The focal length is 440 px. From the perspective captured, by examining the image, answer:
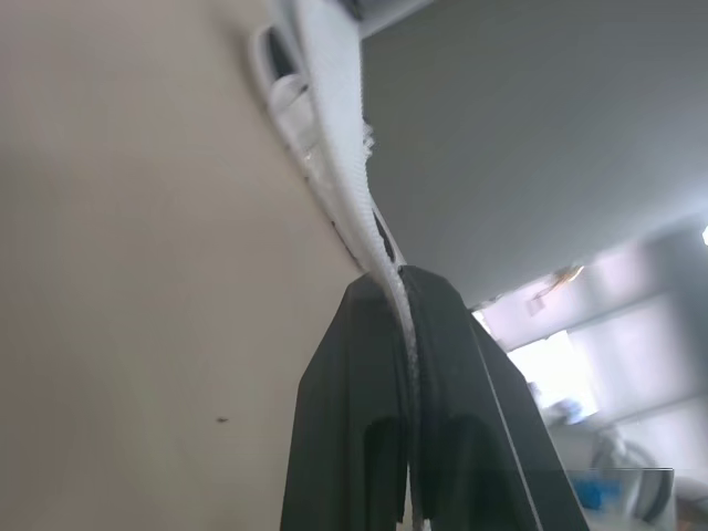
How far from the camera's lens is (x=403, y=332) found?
0.225 feet

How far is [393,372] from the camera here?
2.45 inches

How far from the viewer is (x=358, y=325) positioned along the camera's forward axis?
0.226 ft

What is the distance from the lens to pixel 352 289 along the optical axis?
0.076 meters

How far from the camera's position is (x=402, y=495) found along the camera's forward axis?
0.062 m

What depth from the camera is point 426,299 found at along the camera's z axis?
0.074 meters

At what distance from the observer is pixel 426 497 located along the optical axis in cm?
6.5

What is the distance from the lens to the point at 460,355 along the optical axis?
6.5 centimetres

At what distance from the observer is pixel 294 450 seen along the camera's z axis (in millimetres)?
59
